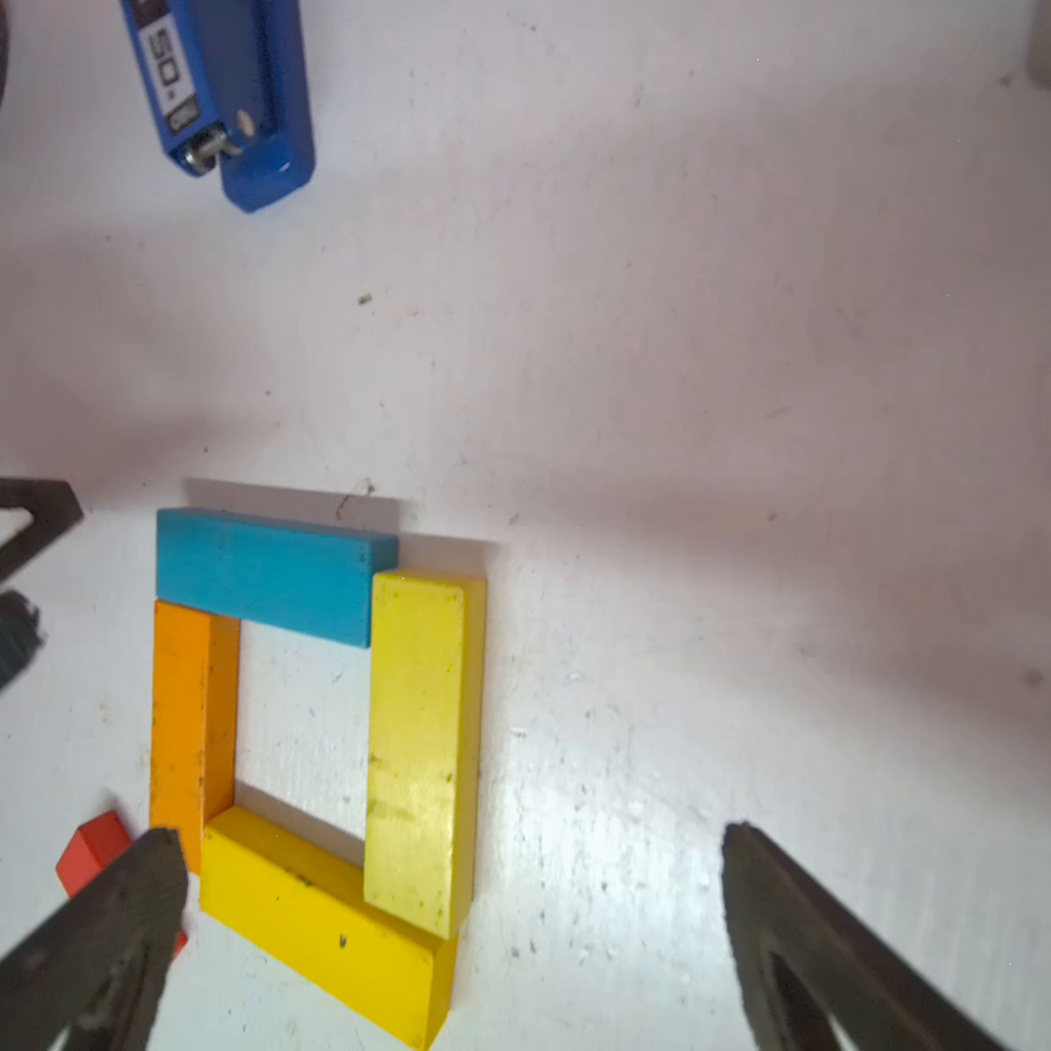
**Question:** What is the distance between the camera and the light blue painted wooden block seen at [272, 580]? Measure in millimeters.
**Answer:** It's 183 millimeters away.

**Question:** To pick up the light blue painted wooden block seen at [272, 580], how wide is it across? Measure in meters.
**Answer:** Maybe 0.031 meters.

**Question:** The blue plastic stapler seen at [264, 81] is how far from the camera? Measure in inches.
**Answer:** Approximately 7.0 inches.

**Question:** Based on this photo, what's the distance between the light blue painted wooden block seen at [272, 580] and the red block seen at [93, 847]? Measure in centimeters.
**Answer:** Estimated: 14.7 centimeters.

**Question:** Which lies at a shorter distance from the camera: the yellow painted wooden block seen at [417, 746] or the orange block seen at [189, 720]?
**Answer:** Looks like the yellow painted wooden block.

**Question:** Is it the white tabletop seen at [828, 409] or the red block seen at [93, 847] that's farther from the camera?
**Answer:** The red block, I'd say.

